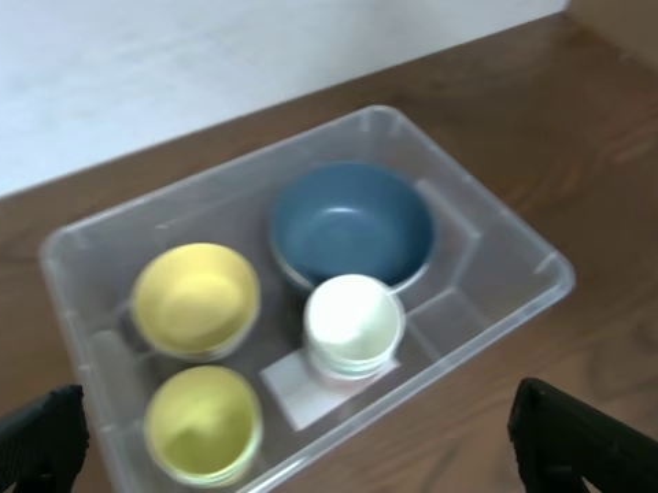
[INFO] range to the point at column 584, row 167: 67.7cm
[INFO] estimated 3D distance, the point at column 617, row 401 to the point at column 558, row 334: 8.1cm
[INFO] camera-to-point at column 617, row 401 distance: 47.3cm
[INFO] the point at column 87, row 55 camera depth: 49.6cm
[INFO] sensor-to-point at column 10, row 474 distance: 6.7cm
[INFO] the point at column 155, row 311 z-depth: 42.7cm
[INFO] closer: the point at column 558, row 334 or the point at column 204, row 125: the point at column 558, row 334
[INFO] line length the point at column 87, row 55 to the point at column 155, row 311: 31.8cm
